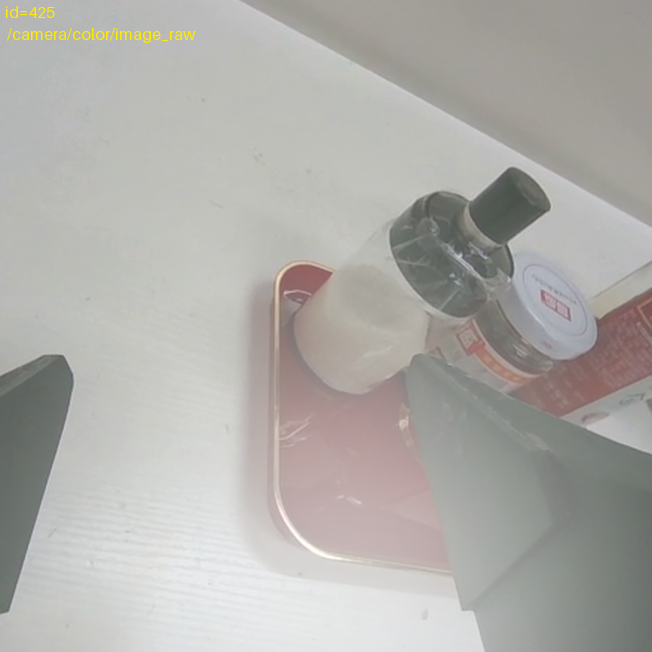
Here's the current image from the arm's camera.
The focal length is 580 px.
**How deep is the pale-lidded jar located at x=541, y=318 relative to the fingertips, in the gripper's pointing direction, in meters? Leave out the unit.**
0.094

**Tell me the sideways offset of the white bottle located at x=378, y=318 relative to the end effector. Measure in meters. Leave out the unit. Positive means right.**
0.064

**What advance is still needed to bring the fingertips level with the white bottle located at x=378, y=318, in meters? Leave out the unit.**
0.090

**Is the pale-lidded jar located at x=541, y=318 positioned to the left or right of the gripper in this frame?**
right

